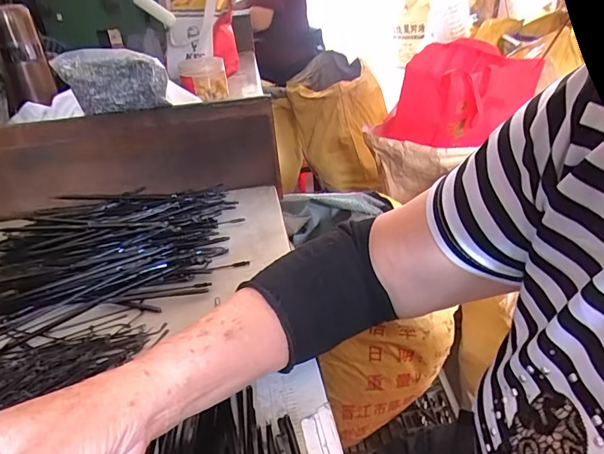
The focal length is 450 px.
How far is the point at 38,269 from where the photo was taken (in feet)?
1.45

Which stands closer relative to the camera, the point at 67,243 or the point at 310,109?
the point at 67,243

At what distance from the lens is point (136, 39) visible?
99.4 cm

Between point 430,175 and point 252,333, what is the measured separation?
94.3 cm

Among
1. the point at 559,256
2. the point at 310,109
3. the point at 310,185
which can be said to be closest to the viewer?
the point at 559,256

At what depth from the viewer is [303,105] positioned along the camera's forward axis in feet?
5.28

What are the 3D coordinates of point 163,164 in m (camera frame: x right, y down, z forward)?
(-0.182, -0.082, 0.592)

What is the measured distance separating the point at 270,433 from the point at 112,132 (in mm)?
425

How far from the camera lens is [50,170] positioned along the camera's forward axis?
0.56 m

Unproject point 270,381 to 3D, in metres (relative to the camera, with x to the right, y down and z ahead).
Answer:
(-0.023, 0.114, 0.332)

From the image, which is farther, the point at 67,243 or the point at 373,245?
the point at 67,243

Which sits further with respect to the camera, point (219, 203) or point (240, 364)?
point (219, 203)

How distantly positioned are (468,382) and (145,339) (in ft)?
2.60

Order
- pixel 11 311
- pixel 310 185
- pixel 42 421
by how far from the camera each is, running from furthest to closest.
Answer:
pixel 310 185, pixel 11 311, pixel 42 421

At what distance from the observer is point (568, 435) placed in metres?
0.22

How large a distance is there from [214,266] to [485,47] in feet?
3.44

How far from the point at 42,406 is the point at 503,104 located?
3.449 feet

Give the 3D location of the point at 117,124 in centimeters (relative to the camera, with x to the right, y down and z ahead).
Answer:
(-22.9, -12.6, 56.0)

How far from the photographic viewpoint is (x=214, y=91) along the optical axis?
3.424 feet

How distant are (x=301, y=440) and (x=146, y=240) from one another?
0.848ft

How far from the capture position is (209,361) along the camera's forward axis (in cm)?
26.6

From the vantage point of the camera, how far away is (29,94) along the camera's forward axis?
0.67 meters

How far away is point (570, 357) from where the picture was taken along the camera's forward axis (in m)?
0.23
